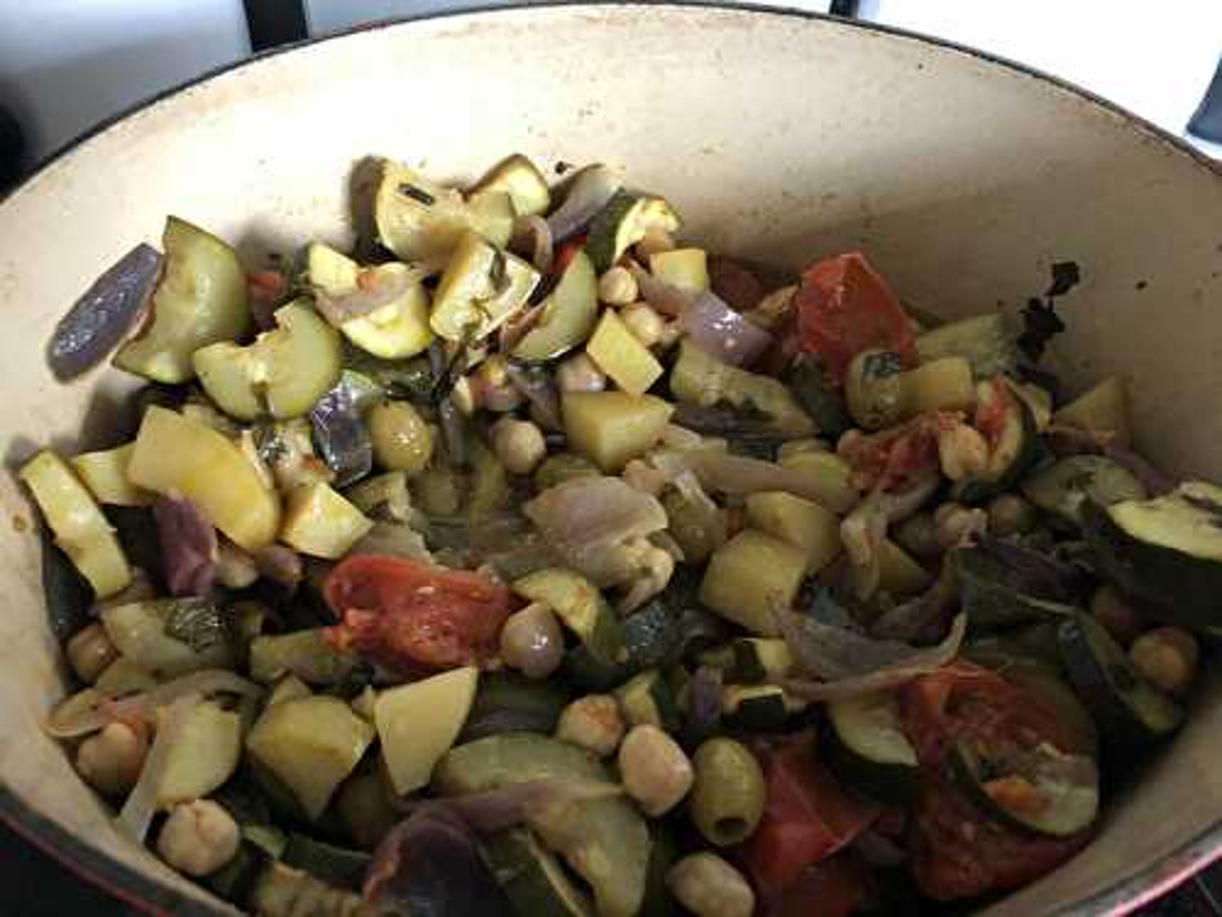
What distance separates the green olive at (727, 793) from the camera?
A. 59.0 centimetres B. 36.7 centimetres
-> B.
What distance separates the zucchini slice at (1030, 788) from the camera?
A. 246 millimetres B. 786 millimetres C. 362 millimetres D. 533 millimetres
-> C.
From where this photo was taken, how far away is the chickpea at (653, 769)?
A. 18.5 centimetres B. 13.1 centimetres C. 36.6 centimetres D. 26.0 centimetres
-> C.
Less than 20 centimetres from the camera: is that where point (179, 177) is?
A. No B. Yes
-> A.
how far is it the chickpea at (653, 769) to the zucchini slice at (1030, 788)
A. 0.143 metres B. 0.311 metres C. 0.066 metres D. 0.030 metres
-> C.
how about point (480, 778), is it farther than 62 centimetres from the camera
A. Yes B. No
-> B.
